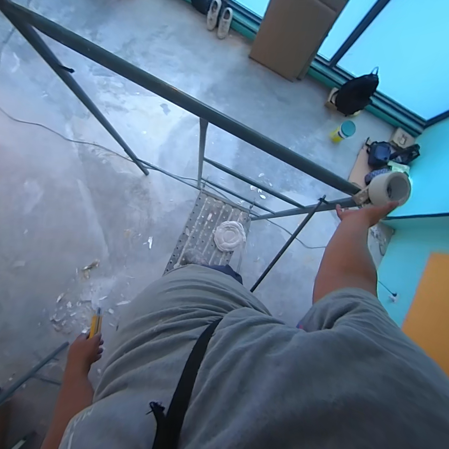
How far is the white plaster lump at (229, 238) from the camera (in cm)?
139.6
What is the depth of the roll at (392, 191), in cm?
61.5
